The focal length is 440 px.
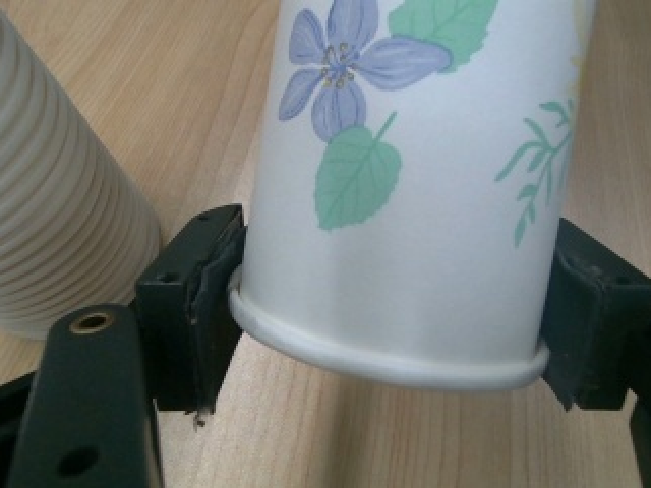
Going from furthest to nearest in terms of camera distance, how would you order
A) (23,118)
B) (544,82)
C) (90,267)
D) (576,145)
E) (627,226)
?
(576,145)
(627,226)
(90,267)
(23,118)
(544,82)

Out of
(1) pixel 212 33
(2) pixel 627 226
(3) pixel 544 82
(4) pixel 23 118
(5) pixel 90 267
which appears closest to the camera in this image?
(3) pixel 544 82

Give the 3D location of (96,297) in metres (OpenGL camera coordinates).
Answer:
(-0.080, -0.019, -0.159)

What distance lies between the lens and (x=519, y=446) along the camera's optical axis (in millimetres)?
145

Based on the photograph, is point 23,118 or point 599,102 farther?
point 599,102

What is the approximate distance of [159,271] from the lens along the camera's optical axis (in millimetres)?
71

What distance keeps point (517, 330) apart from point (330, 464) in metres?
0.11

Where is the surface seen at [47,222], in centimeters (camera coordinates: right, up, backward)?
(-7.8, 0.6, -12.7)

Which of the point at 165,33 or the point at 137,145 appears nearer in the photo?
the point at 137,145

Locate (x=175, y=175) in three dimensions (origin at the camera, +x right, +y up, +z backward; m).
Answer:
(-0.068, 0.031, -0.204)

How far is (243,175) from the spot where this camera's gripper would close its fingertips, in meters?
0.11

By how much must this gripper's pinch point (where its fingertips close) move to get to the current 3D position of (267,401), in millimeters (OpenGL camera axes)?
(-36, -54, -46)

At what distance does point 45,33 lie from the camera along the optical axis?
0.26 meters

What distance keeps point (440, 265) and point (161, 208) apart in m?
0.17

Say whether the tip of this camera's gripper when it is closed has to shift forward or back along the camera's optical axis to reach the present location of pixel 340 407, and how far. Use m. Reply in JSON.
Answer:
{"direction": "forward", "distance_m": 0.043}

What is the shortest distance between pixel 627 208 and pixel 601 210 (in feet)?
0.04

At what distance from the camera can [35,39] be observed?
0.25 m

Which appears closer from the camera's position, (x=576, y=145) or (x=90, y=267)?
(x=90, y=267)

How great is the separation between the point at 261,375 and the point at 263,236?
0.11m

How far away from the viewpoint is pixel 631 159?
0.20 m

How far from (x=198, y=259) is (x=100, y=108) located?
0.19 meters

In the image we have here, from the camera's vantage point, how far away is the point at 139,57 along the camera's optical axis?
0.795ft

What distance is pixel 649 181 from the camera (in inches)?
7.59

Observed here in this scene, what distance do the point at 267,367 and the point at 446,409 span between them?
6.5cm

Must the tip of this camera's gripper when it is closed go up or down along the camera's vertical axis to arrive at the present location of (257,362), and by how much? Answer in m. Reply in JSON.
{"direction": "down", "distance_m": 0.042}

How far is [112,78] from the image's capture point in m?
0.24

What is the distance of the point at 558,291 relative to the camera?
67 mm
